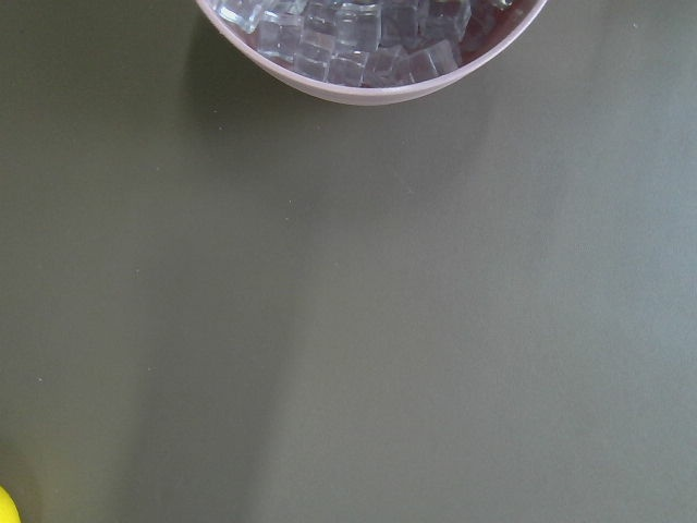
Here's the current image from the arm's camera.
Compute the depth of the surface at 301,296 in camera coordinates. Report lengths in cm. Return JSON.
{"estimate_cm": 33.1}
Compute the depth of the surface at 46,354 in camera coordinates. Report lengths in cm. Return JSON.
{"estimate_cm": 32.9}
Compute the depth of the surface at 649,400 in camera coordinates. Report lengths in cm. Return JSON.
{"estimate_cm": 33.0}
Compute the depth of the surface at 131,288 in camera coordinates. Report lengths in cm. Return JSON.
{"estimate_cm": 33.0}
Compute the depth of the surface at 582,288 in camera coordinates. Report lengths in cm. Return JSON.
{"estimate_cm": 33.2}
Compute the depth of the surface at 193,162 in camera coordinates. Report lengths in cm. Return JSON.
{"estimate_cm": 33.2}
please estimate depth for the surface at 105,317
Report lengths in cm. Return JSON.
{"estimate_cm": 33.0}
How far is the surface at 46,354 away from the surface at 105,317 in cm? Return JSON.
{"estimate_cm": 4.5}
